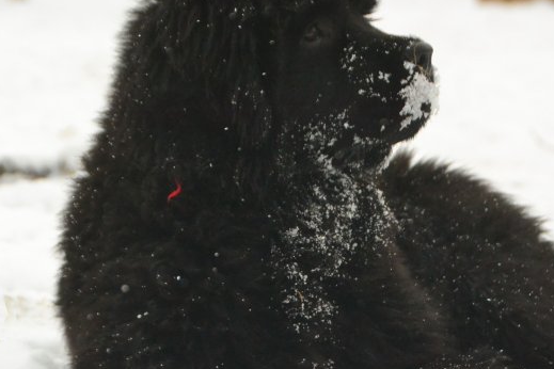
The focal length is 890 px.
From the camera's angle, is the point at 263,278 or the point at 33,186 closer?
the point at 263,278

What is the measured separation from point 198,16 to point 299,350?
3.26ft

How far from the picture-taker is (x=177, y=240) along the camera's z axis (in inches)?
99.7

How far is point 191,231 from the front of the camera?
253cm

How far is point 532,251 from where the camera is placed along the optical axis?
3254 millimetres

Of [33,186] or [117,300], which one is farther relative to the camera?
[33,186]

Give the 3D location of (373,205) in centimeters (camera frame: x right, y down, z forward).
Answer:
(31, 7, 283)

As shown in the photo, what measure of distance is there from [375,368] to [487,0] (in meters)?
8.44

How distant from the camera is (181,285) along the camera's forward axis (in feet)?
8.14

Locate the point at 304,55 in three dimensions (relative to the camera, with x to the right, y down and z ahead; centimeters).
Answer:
(8, -39, 270)

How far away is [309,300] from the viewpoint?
101 inches

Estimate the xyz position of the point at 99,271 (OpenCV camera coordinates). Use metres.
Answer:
(-0.51, 0.25, 2.60)

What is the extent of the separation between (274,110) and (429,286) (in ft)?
3.08

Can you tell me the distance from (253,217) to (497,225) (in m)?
1.17

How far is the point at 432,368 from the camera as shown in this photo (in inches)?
104

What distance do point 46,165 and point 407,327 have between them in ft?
10.4

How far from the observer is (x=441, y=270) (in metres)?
3.16

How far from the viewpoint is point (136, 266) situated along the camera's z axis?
2.52 meters

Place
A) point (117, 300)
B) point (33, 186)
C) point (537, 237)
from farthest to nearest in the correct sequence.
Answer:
point (33, 186), point (537, 237), point (117, 300)

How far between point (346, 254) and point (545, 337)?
2.71 ft

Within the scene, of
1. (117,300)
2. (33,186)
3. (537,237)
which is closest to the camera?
(117,300)

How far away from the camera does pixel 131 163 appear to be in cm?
262
